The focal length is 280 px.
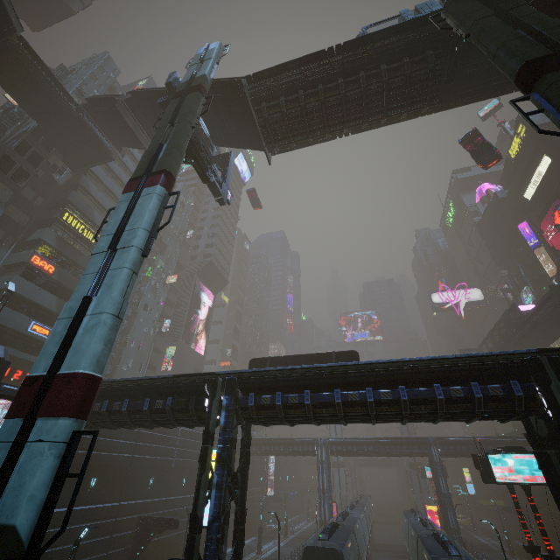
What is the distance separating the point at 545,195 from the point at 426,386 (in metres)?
50.8

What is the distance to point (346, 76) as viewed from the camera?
1795 cm

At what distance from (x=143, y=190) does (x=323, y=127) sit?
1354cm

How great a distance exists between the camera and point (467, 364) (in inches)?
447

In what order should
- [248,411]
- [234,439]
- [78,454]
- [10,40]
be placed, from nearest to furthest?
[248,411], [234,439], [78,454], [10,40]

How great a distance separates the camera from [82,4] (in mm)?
45719

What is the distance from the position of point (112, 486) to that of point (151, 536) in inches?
211

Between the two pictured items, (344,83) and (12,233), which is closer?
(344,83)

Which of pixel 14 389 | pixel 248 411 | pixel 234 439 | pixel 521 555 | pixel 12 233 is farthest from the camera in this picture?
pixel 521 555

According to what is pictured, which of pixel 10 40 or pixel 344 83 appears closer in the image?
pixel 344 83

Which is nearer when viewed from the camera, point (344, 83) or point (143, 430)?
point (344, 83)

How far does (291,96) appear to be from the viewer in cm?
1862

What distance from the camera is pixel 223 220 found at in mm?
69188

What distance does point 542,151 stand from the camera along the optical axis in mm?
41594

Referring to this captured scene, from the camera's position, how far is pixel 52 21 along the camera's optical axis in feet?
147

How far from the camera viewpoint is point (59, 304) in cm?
2917

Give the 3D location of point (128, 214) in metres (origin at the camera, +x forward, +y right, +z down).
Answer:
(11.16, -6.05, -2.60)

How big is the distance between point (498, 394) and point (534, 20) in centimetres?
1403

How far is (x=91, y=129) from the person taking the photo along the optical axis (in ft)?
99.2

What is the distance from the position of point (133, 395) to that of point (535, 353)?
731 inches

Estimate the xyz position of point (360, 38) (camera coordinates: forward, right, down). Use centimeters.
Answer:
(1702, 487, -1470)

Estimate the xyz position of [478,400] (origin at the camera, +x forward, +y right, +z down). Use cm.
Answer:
(1076, 761, 462)

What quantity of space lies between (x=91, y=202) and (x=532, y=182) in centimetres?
6417
